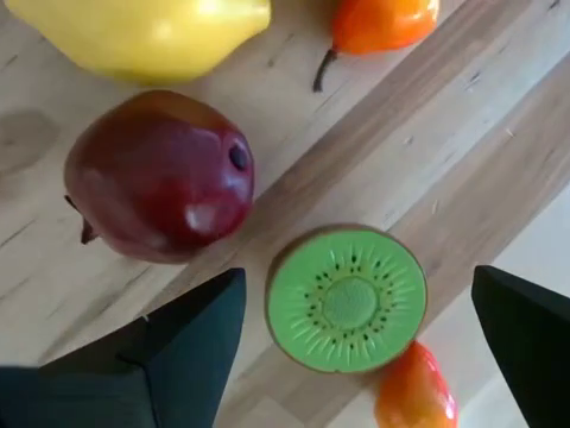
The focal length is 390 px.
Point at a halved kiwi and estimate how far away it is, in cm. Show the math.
Location: (348, 279)
Endpoints: (267, 299), (425, 299)
Size in pixels = 425 − 267 = 158 px
Real size ≈ 5.0 cm
Depth = focal length × real size ÷ size in pixels = 390 × 5.0 ÷ 158 = 12.3 cm
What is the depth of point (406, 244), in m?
0.154
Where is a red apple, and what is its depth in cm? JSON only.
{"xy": [160, 164], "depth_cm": 9.0}
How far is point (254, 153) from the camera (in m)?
0.135
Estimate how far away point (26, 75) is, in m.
0.117
